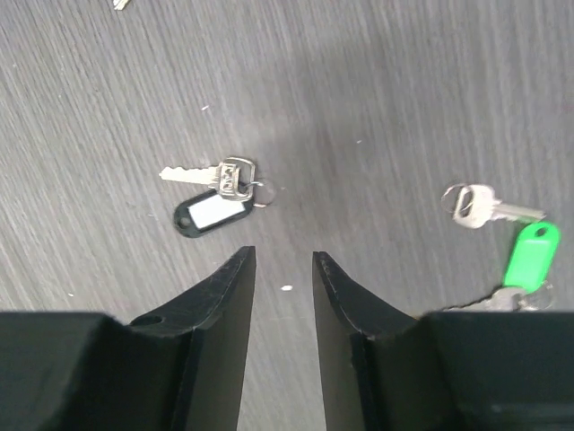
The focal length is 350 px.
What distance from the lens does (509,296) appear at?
21.1cm

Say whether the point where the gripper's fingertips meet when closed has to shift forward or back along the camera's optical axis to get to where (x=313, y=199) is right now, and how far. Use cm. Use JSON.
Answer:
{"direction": "forward", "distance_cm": 5.1}

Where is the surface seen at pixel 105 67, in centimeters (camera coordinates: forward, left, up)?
(18.3, 9.6, 7.7)

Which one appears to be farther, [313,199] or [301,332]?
[301,332]

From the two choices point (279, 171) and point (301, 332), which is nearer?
point (279, 171)

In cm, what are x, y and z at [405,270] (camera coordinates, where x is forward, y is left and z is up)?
(21.1, -7.1, -3.3)

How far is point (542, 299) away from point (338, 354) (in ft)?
0.69

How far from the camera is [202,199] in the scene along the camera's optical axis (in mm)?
199

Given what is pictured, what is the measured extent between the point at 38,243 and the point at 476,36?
10.66 inches

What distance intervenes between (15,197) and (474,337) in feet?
0.80

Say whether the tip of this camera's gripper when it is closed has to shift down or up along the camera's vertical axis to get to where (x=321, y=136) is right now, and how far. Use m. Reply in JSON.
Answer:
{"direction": "up", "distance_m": 0.061}

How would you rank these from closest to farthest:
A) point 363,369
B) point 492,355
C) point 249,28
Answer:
point 492,355, point 363,369, point 249,28

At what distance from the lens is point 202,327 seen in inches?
2.56

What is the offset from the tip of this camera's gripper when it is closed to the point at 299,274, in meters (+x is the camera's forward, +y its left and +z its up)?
(0.062, -0.009, -0.018)

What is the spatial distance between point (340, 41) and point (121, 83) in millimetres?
117

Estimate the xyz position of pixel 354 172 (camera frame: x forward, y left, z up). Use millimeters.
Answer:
(196, -37, 23)

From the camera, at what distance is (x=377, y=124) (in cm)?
18.9

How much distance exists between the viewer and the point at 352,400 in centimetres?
6.4

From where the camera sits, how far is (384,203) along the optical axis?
0.20m

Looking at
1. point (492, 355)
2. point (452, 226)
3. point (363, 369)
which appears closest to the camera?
point (492, 355)

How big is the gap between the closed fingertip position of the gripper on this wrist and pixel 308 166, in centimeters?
6.6

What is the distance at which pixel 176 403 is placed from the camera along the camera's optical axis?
55mm

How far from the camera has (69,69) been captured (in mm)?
183

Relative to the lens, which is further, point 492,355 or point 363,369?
point 363,369

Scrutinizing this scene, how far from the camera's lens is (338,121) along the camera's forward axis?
7.44 inches

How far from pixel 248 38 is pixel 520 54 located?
14.0 centimetres

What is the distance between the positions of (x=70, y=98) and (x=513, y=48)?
234 millimetres
